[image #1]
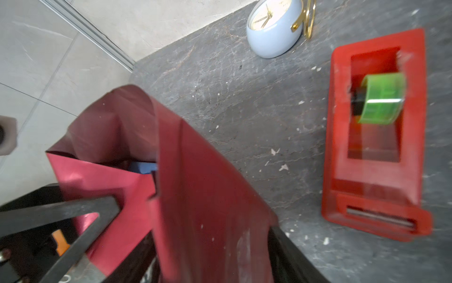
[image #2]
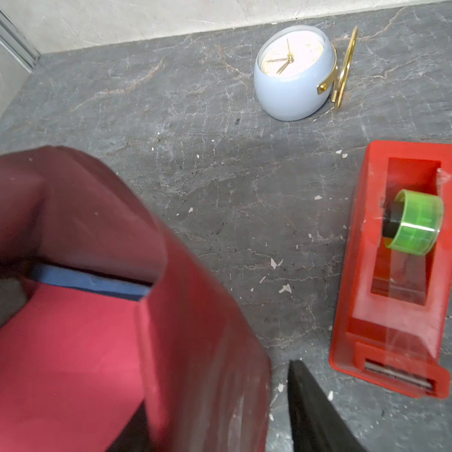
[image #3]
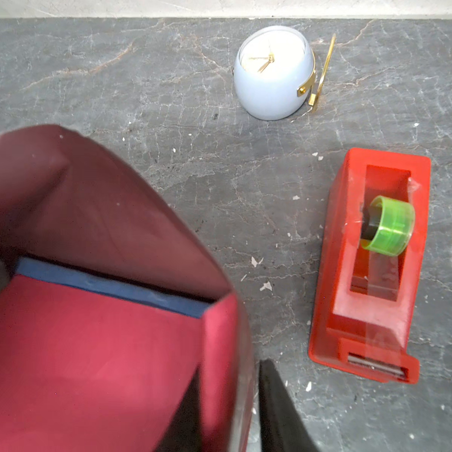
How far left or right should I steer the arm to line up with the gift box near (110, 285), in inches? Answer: Left 2.3 inches
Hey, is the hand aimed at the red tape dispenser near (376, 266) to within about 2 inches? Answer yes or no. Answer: No
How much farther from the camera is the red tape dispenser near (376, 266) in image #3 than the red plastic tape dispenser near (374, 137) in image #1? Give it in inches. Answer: 1.7 inches
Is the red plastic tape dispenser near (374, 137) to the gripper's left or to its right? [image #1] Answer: Right
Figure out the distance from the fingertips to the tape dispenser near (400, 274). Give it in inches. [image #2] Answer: 4.5 inches
